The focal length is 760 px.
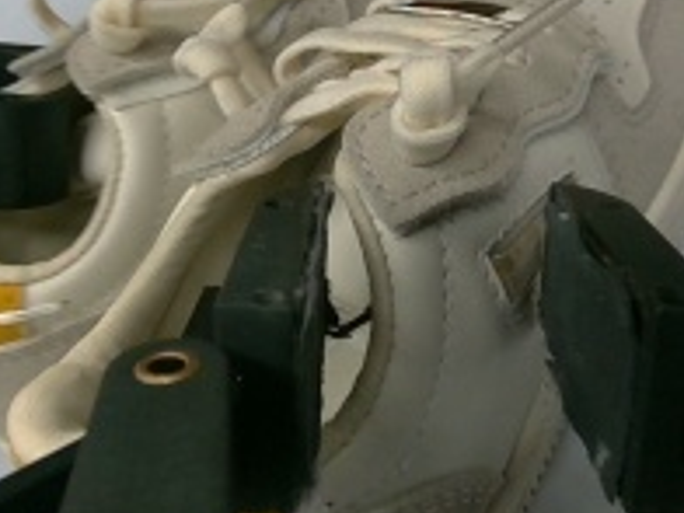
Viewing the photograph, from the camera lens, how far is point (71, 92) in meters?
0.16

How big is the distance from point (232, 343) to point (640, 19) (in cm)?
10.0

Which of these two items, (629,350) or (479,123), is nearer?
(629,350)

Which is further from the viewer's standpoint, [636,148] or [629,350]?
[636,148]

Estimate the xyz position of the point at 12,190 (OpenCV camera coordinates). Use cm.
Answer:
(-6.5, -1.3, 15.2)

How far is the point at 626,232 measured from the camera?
81 mm

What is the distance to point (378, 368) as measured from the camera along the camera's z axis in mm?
89

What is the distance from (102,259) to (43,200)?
1.25 inches

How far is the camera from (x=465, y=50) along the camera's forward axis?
0.11 m

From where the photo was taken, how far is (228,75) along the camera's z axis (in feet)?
0.49

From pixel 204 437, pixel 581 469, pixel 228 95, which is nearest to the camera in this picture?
pixel 204 437

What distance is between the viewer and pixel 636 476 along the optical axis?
7.2 centimetres

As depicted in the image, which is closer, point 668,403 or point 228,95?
point 668,403

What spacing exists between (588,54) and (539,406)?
0.06 metres

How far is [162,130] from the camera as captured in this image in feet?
0.48

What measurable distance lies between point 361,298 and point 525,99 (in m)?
0.04

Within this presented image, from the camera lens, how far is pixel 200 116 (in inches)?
5.89

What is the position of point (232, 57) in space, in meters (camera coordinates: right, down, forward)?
(-0.022, -0.040, 0.151)

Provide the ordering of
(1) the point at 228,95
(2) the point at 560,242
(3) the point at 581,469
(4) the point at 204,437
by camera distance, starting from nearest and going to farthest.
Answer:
1. (4) the point at 204,437
2. (2) the point at 560,242
3. (3) the point at 581,469
4. (1) the point at 228,95

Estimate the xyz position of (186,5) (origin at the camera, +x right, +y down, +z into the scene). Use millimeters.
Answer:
(-33, -54, 161)

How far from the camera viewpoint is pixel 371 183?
9.0 centimetres
